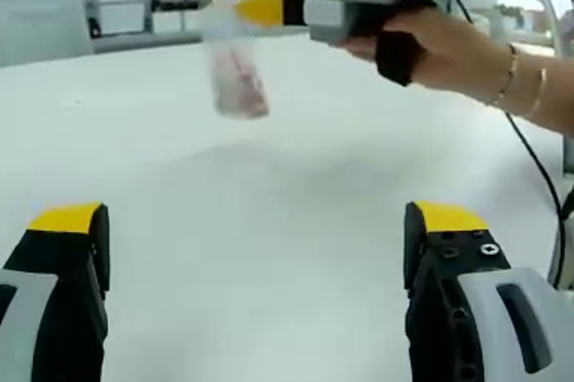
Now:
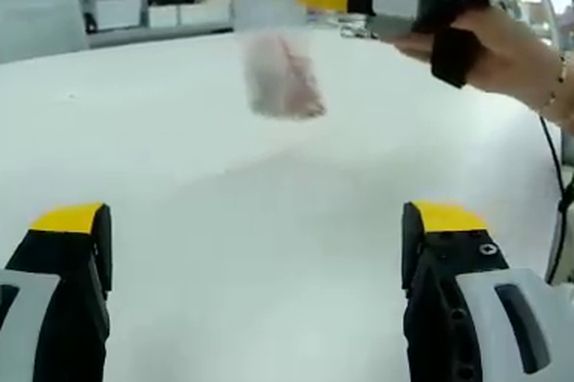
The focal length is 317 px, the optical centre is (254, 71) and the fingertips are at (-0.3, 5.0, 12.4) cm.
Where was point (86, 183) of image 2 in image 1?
[86, 184]
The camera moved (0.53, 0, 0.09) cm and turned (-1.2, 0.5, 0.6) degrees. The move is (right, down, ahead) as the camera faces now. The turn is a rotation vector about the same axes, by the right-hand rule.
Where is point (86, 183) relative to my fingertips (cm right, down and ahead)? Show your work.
In image 1: (86, 184)
Lens distortion: too large to triangulate
Depth by eye ≈ 24.7 cm
Right of the camera ≈ -15.3 cm
Down from the camera ≈ 10.2 cm
From the fingertips = (right, down, depth) - fingertips = (-15.3, 10.2, 24.7) - (-0.3, 5.0, 12.4) = (-15.0, 5.2, 12.3) cm
Between the fingers? no
